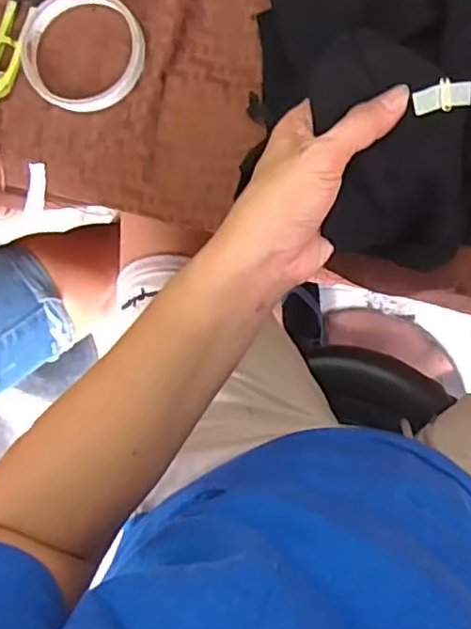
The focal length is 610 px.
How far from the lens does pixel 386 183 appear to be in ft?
1.088

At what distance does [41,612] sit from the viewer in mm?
324

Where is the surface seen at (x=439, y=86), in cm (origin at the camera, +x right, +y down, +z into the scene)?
(11.0, -12.2, 30.8)

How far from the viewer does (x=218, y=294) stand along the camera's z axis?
32.0 cm

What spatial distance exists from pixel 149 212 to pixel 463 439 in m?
0.334

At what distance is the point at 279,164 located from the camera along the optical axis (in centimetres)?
31.7

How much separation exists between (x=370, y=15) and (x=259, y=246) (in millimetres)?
210

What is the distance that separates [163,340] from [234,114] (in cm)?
18.5

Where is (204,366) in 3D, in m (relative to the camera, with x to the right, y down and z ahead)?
(-0.014, 0.028, 0.347)

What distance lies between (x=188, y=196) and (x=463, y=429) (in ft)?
1.052

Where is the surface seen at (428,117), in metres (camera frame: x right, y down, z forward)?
(0.105, -0.106, 0.312)

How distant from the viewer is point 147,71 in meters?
0.440

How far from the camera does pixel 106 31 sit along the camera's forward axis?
449 millimetres

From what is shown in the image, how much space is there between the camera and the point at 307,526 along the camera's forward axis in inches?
15.02

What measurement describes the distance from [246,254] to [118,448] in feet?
0.427

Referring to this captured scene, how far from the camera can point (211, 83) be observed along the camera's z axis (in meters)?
0.436

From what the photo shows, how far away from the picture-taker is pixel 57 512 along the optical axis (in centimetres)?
36.2

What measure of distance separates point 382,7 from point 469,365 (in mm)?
742
